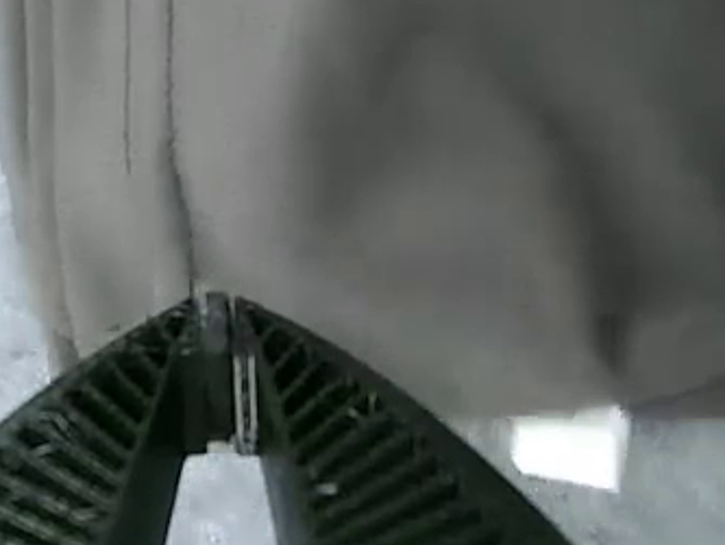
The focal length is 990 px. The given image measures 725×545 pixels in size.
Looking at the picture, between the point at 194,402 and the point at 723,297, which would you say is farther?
the point at 723,297

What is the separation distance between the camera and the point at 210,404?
0.389ft

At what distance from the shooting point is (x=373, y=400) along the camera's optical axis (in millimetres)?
108

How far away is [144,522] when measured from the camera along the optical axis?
0.334 feet

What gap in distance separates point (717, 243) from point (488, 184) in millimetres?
37

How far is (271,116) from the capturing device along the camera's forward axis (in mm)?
149

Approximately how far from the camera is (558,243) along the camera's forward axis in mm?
159

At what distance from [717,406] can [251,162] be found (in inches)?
3.31

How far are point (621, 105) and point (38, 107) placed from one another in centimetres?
8.9

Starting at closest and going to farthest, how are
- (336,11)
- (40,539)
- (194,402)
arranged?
(40,539) → (194,402) → (336,11)

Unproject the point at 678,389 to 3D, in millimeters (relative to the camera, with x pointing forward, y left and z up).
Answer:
(166, -50, -18)

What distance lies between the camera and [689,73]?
15.3 centimetres

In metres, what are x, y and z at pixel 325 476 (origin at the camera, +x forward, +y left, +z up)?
(0.096, 0.004, -0.019)

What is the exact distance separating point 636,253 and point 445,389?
1.45 inches

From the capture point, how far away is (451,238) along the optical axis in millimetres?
157

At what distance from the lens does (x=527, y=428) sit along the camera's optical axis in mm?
167

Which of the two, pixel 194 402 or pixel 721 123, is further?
pixel 721 123

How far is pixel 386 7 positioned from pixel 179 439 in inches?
2.78

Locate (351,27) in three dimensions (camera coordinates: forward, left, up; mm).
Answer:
(146, 1, 37)

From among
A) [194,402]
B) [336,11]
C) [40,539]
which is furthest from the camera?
[336,11]

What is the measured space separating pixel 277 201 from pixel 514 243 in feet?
0.123

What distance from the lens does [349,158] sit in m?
0.152

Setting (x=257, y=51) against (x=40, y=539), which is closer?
(x=40, y=539)
